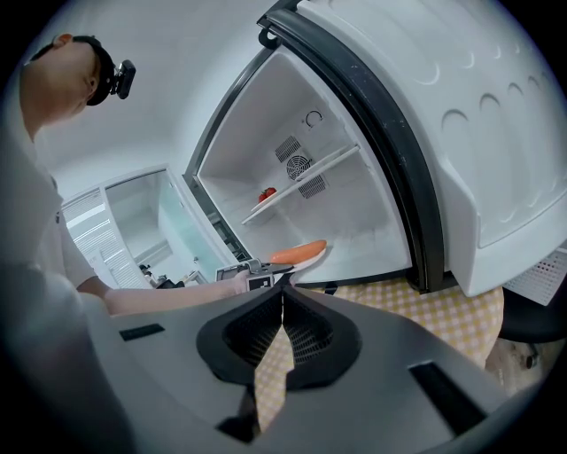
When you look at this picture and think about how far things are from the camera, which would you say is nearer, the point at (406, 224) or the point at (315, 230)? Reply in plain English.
I'd say the point at (406, 224).
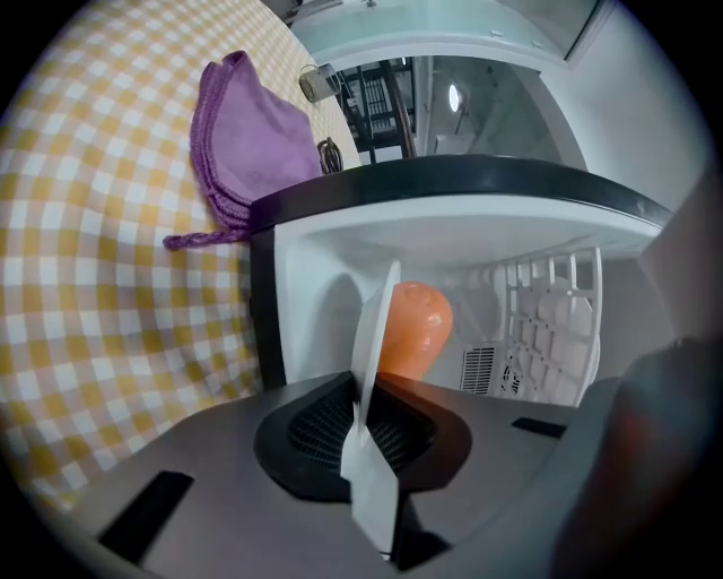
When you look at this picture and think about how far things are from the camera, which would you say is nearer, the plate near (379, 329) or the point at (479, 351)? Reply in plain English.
I'd say the plate near (379, 329).
